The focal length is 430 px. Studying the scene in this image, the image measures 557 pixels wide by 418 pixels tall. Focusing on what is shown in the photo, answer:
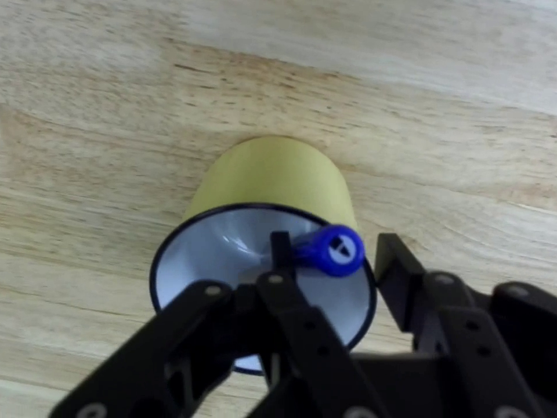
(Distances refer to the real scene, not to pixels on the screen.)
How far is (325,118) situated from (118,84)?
111 millimetres

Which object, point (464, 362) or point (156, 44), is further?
point (156, 44)

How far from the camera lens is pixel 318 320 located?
0.100 metres

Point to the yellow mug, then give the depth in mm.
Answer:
(274,174), 183 mm

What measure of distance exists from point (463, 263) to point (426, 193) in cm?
5.9

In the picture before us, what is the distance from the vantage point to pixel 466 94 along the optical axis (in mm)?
220

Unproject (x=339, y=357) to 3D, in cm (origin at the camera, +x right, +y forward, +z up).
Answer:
(1.2, 8.6, -3.0)

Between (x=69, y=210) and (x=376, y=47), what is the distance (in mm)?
204

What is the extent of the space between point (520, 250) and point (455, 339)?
0.669ft

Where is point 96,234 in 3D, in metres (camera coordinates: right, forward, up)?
(-0.119, 0.273, -0.017)

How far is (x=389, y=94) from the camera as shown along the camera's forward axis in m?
0.221

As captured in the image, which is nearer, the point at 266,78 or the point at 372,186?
the point at 266,78

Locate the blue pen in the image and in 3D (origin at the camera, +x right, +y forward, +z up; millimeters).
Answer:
(329, 251), at (17, 146, -14)

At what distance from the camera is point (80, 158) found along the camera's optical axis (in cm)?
24.5

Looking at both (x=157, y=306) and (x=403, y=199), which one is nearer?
(x=157, y=306)

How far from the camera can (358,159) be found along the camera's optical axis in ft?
0.787

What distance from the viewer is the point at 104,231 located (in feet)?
0.892

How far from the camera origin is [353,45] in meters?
0.209

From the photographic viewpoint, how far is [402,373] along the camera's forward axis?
9.2 cm
